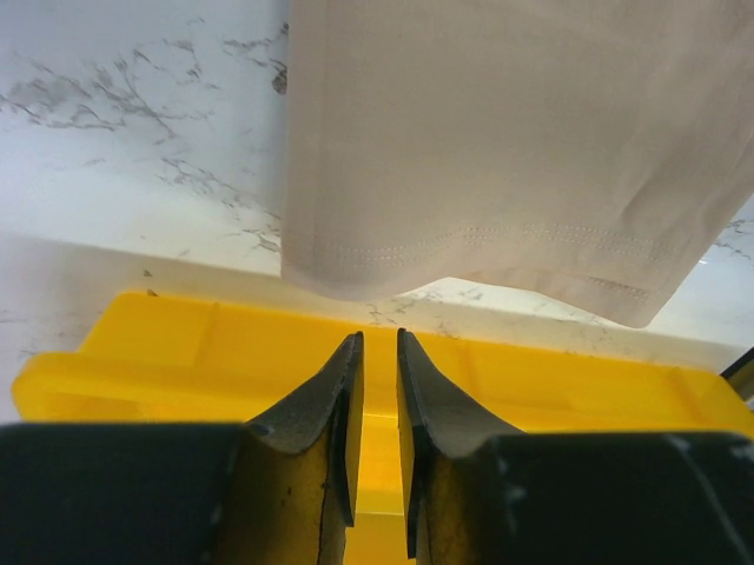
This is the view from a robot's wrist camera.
### What distance separates the wrinkled tan cloth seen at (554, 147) from the camera, in cm?
17 centimetres.

### Tell me whether the wrinkled tan cloth sits left of the fingers.
No.

